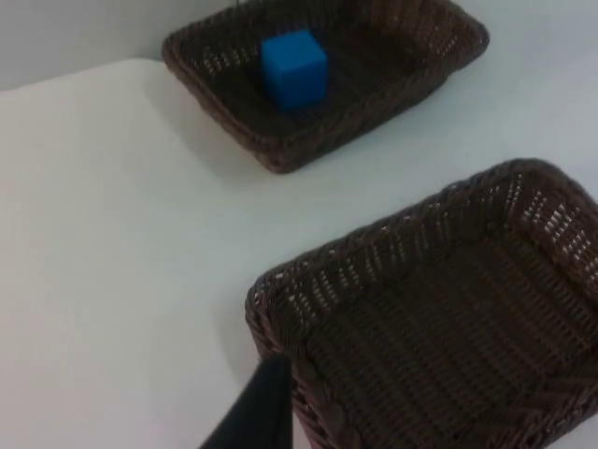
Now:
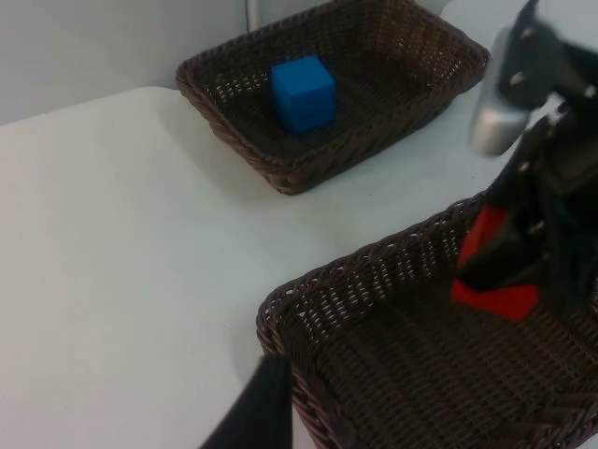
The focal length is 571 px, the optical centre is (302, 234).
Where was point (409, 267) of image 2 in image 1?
[401, 250]
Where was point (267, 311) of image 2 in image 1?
[256, 295]
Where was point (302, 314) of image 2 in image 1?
[292, 298]
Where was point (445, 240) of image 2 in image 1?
[438, 223]
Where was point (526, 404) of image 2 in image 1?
[516, 388]
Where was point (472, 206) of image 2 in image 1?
[466, 189]
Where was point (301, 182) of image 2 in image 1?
[292, 161]
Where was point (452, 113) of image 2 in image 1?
[447, 90]
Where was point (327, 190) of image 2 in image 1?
[318, 169]
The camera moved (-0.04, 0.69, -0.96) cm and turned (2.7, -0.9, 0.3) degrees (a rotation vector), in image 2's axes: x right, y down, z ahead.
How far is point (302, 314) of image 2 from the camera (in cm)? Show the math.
Same point in image 1: (292, 298)
Lens distortion: small
Corrected for the turn = (292, 298) rotated by (-2.7, 0.9, -0.3) degrees = (301, 325)
Disparity in y = 325 - 314 = 11 px
Pixels from centre = 325 - 234 = 91 px
Depth = (focal length × move down - pixels from centre × move ahead) / disparity = (571 × 0.69 - 91 × (-0.96)) / 11 = (393.99 - (-87.36)) / 11 = 481.35 / 11 = 43.8 cm
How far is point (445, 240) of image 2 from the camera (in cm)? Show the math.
Same point in image 1: (438, 223)
Lens distortion: small
Corrected for the turn = (438, 223) rotated by (-2.7, 0.9, -0.3) degrees = (448, 249)
Disparity in y = 249 - 240 = 9 px, too small to triangulate
Estimated depth ≈ 48.2 cm
